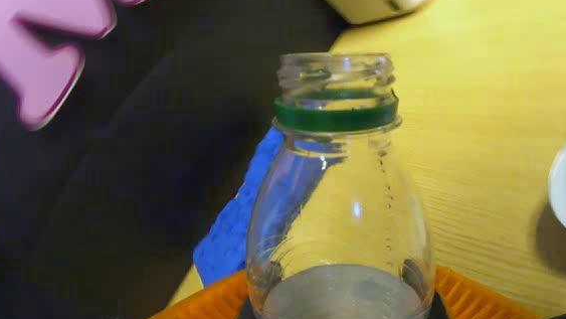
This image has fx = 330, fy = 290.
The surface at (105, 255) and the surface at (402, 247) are 368 mm apart.
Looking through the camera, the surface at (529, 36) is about 187 mm away.
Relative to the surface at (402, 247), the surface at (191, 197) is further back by 303 mm.
